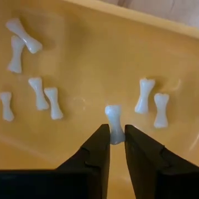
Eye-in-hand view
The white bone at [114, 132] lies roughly 0.9cm from the fingertips.
